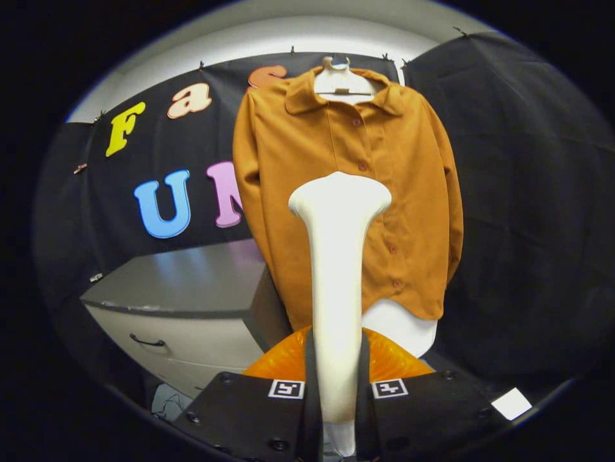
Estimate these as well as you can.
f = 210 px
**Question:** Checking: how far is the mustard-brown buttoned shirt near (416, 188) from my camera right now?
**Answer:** It's 36.0cm away.

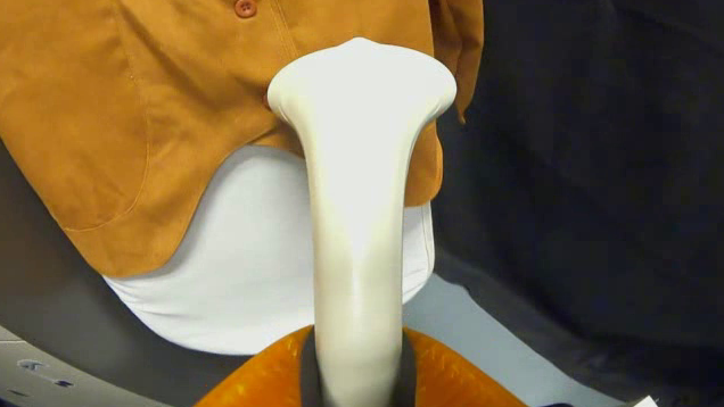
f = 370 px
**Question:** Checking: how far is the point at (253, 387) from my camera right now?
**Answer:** It's 9.8cm away.

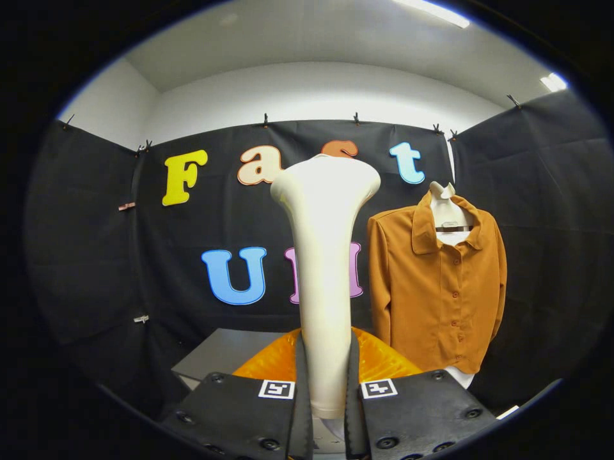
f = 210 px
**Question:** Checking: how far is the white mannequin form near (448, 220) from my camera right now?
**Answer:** It's 44.0cm away.

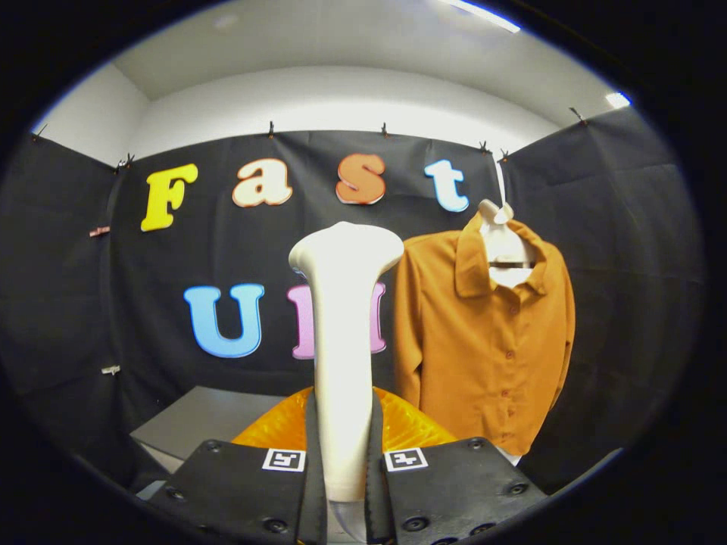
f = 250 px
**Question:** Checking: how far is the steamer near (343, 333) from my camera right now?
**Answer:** It's 11.9cm away.

